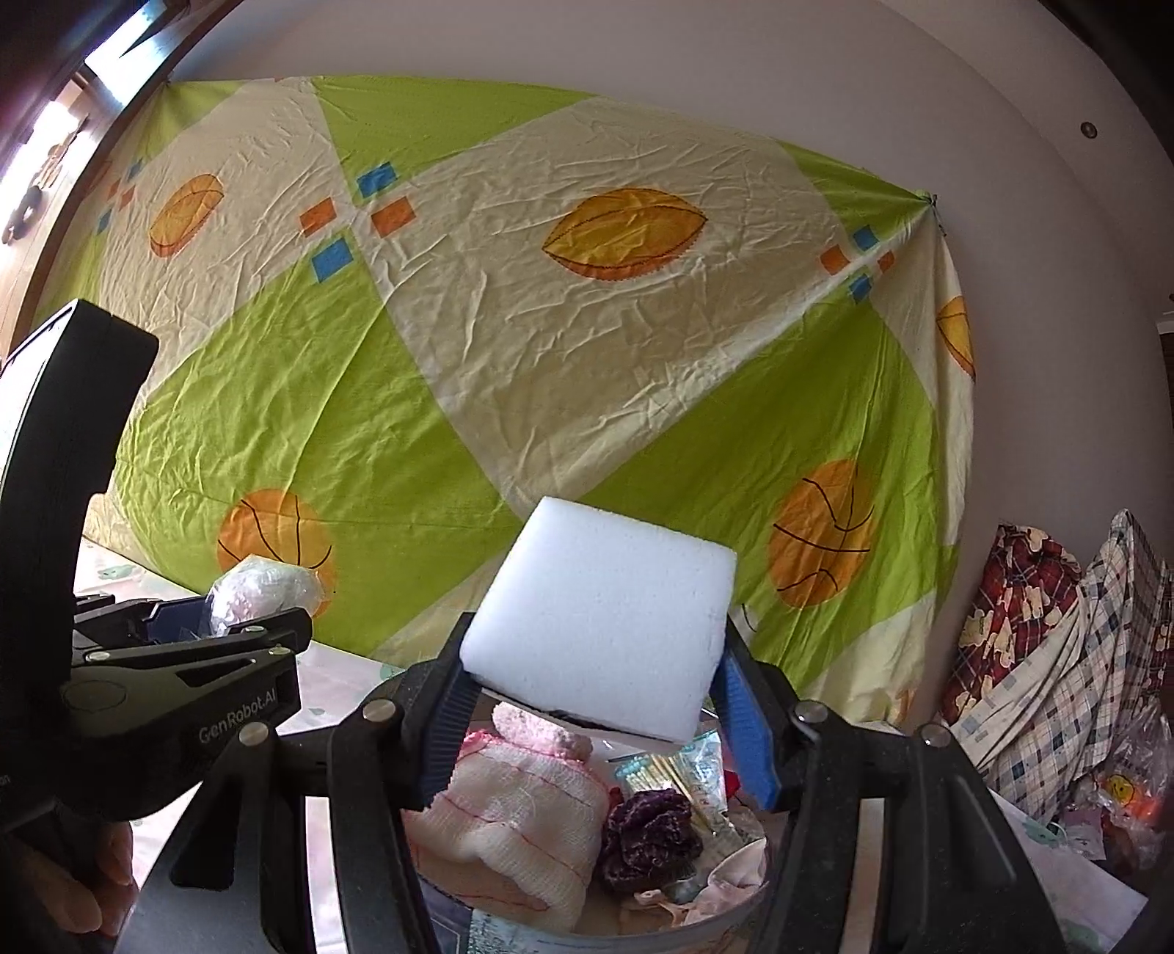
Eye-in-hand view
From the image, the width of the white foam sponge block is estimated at 0.057m.
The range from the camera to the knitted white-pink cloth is 0.163m.
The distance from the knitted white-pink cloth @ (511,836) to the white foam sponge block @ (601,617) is 0.145m.
